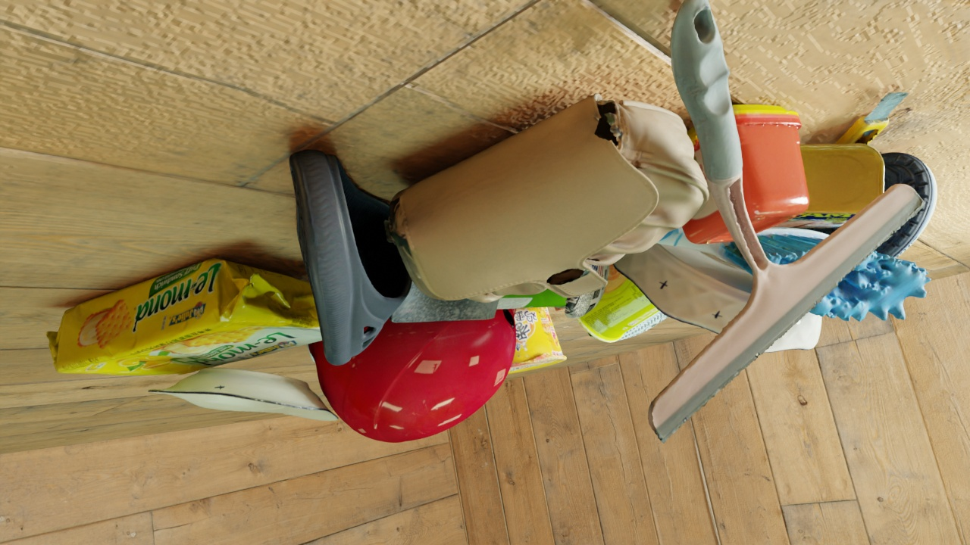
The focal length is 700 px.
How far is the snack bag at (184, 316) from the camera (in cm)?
65.1
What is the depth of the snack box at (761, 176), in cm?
50.0
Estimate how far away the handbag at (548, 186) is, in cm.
46.8
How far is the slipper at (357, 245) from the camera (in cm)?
50.1
